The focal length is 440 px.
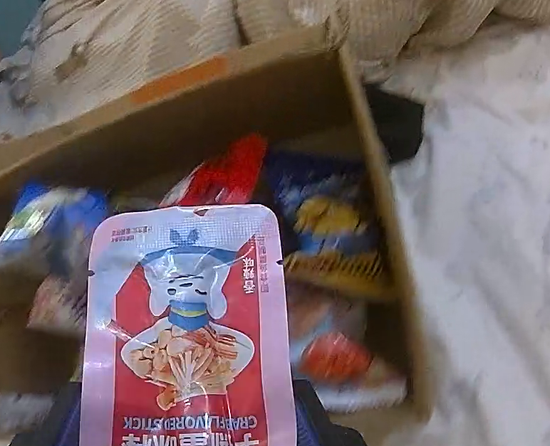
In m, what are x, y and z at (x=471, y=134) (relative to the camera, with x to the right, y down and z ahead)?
(0.164, -0.075, 0.332)

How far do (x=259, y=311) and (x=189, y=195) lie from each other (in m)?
0.135

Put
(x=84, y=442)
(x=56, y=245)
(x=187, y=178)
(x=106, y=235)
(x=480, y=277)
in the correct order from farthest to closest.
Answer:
(x=480, y=277) > (x=187, y=178) > (x=56, y=245) > (x=106, y=235) > (x=84, y=442)

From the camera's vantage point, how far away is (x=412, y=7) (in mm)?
354

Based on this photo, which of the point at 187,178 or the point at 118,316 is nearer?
the point at 118,316

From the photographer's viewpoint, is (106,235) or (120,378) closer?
(120,378)

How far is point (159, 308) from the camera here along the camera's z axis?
0.356ft

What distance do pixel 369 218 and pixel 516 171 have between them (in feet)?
0.495

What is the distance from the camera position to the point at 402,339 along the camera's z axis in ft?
0.833

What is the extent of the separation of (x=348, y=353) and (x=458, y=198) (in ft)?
0.522

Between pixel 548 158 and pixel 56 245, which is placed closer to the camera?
pixel 56 245

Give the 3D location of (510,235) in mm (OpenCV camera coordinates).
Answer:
(166, 4, 276)

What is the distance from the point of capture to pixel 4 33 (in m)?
0.833

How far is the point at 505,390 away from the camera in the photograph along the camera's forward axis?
22.4cm

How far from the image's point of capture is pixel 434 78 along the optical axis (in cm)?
38.8

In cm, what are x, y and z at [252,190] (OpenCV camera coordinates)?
(-1.2, -1.7, 23.4)

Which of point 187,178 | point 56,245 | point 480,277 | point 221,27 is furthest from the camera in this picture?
point 221,27

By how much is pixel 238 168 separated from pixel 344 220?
0.212 feet

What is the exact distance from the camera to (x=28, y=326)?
0.977ft

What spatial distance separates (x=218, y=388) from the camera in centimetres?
9.9

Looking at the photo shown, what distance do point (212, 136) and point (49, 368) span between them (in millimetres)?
224

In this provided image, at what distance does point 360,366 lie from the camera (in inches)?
8.52

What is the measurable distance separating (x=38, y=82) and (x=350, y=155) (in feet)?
1.908
